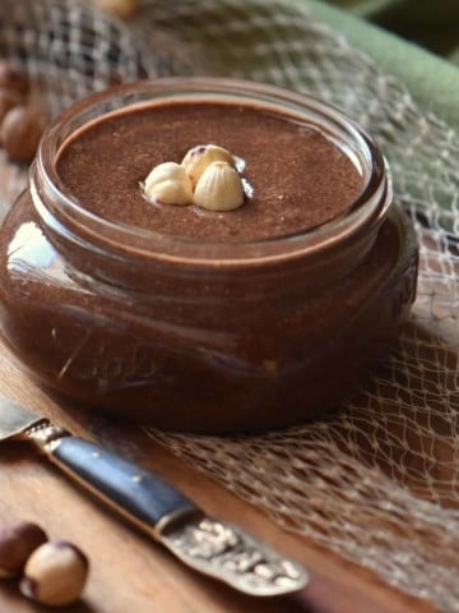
The chocolate hazelnut spread @ (x=249, y=133) — how long is it (millimetres)? Tell me briefly.
At its longest, the chocolate hazelnut spread @ (x=249, y=133) measures roughly 73 mm.
How far from the camera would you say the jar rim @ (x=191, y=248) is (millimetres)? Tell me briefly.
The z-distance from the camera to the jar rim @ (x=191, y=248) is 428 mm.
What is the true 3D distance from the ornate metal knife handle @ (x=233, y=557) to the jar rim @ (x=191, y=248) (millimetres)? Tell me briefly.
From the ornate metal knife handle @ (x=233, y=557) to the jar rim @ (x=191, y=248) it is 69 mm.
What's the biggest dimension of the jar rim @ (x=191, y=248) (millimetres)? Tell me briefly.
At its longest, the jar rim @ (x=191, y=248) measures roughly 82 mm.
Give me the width of the whole hazelnut @ (x=55, y=574), please. Report lengths in millimetres. Tell me briefly.
The real-world width of the whole hazelnut @ (x=55, y=574) is close to 15 mm.
